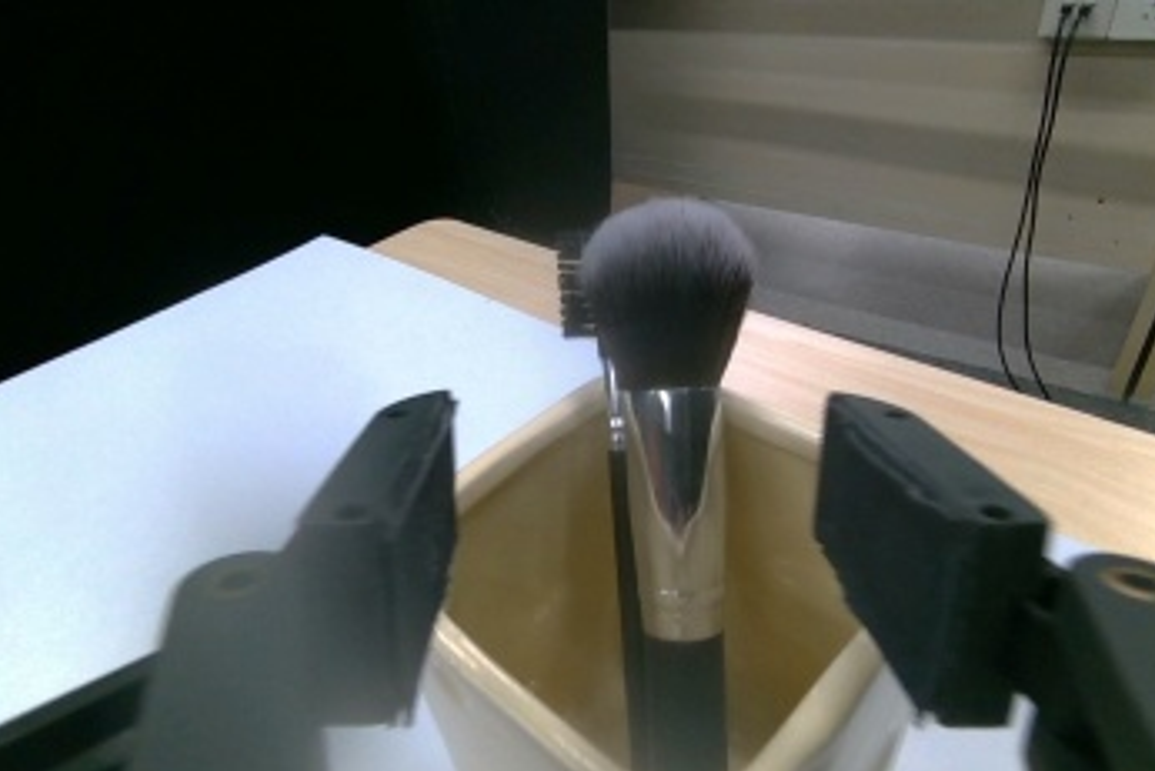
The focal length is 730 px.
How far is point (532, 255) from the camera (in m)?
0.523
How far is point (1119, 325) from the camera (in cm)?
121.5
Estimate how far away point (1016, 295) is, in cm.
129.5
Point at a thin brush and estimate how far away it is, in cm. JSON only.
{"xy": [575, 322], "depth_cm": 15.6}
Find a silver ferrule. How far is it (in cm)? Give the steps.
Position in the image: (669, 415)
Edges: (670, 392), (683, 639)
Apparent span = √((683 - 670)² + (639 - 392)²) = 247 px
Physical span ≈ 4.9 cm
Distance from the camera = focal length × physical span / apparent span = 730 × 4.9 / 247 = 14.5 cm
